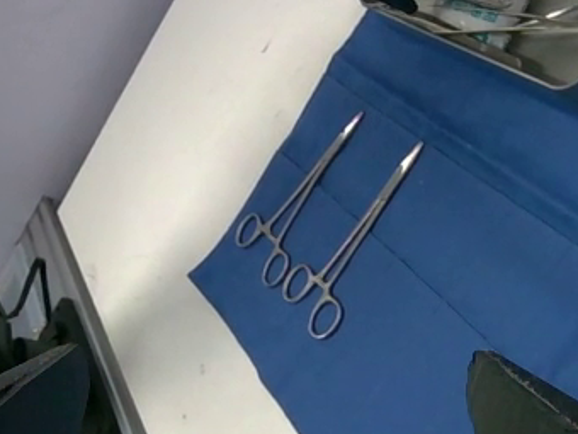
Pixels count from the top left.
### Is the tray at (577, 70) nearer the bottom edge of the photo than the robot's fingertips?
no

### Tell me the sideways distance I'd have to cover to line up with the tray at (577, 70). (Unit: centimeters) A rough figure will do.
15 right

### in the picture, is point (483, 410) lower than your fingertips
yes

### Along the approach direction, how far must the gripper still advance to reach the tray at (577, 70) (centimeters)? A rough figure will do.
24

